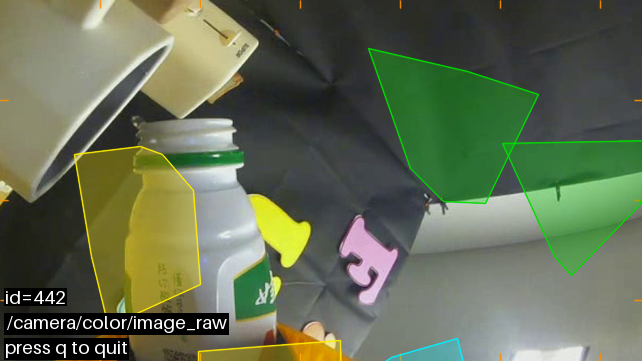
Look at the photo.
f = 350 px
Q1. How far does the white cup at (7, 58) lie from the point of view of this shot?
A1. From the lens, the white cup at (7, 58) is about 0.065 m away.

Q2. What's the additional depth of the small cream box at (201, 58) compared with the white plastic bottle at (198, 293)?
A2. From the camera, the small cream box at (201, 58) is more distant than the white plastic bottle at (198, 293) by 0.383 m.

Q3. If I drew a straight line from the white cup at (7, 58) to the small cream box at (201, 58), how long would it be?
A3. The distance from the white cup at (7, 58) to the small cream box at (201, 58) is 0.450 m.

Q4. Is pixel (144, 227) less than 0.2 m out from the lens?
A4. yes

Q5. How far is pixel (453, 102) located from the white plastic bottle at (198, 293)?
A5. The segment joining pixel (453, 102) and the white plastic bottle at (198, 293) has a length of 1.097 m.

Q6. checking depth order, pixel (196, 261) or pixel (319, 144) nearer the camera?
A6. Between pixel (196, 261) and pixel (319, 144), the one closer to the camera is pixel (196, 261).

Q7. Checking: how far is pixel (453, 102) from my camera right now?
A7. The camera is separated from pixel (453, 102) by 1.038 m.

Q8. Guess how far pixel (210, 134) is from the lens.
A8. Pixel (210, 134) is at a depth of 0.099 m.

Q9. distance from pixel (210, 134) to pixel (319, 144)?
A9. The straight-line distance between pixel (210, 134) and pixel (319, 144) is 0.963 m.

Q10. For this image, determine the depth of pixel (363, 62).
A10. Measured from the camera, pixel (363, 62) is 1.020 m away.

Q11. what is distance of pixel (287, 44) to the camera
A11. The estimated depth of pixel (287, 44) from the camera is 1.025 m.

